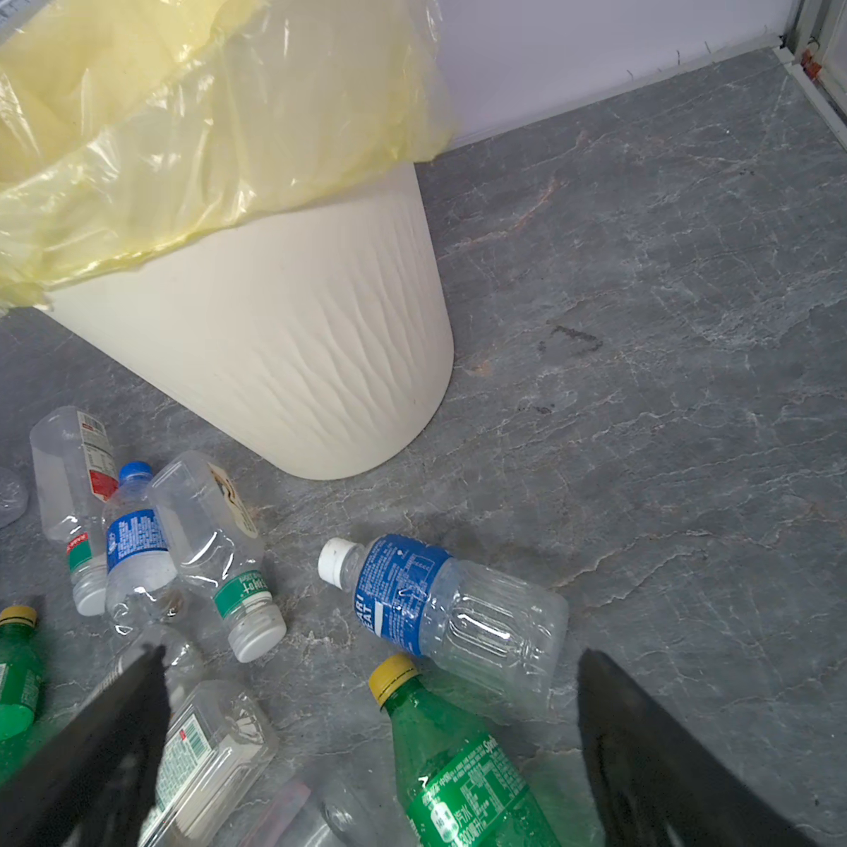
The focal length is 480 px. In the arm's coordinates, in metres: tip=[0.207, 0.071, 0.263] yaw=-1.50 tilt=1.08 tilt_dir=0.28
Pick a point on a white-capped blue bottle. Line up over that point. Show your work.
White-capped blue bottle: pixel (464, 615)
Spot straight below the gripper: (516, 714)
Offset right in the picture ~ -0.014 m
Offset up in the picture ~ 0.045 m
Picture right, in the arm's axes = (cos(yaw), sin(yaw)) = (cos(-1.50), sin(-1.50)) = (0.071, -0.997)
Picture up, in the arm's axes = (-sin(yaw), cos(yaw)) = (0.997, 0.071)
Move = offset right * picture right + offset up * picture up = -0.014 * (0.071, -0.997) + 0.045 * (0.997, 0.071) = (0.044, 0.017) m
Goal = tip + move = (0.207, 0.071) + (0.044, 0.017) = (0.251, 0.088) m
Length of the move = sqrt(0.044**2 + 0.017**2) = 0.047 m
Lined up to begin with (within 0.02 m)? 0.047 >= 0.02, so no
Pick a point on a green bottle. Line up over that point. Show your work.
Green bottle: pixel (469, 804)
Spot straight below the gripper: (516, 714)
Offset right in the picture ~ -0.022 m
Offset up in the picture ~ -0.037 m
Picture right, in the arm's axes = (cos(yaw), sin(yaw)) = (cos(-1.50), sin(-1.50)) = (0.071, -0.997)
Picture up, in the arm's axes = (-sin(yaw), cos(yaw)) = (0.997, 0.071)
Move = offset right * picture right + offset up * picture up = -0.022 * (0.071, -0.997) + (-0.037) * (0.997, 0.071) = (-0.038, 0.019) m
Goal = tip + move = (0.207, 0.071) + (-0.038, 0.019) = (0.169, 0.090) m
Length of the move = sqrt((-0.038)**2 + 0.019**2) = 0.042 m
Lined up to begin with (within 0.02 m)? 0.042 >= 0.02, so no
